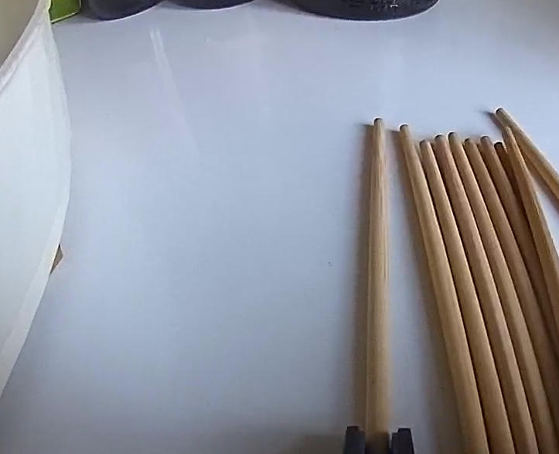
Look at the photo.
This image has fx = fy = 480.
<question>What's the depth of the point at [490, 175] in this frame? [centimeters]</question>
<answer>17.3 centimeters</answer>
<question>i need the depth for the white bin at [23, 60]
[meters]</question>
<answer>0.116 meters</answer>
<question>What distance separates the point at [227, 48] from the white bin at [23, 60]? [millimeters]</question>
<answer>149 millimeters</answer>
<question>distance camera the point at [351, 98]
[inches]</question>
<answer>8.3 inches</answer>
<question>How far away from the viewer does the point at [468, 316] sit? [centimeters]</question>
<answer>13.5 centimeters</answer>
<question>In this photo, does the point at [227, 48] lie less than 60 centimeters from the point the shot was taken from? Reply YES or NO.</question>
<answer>YES</answer>
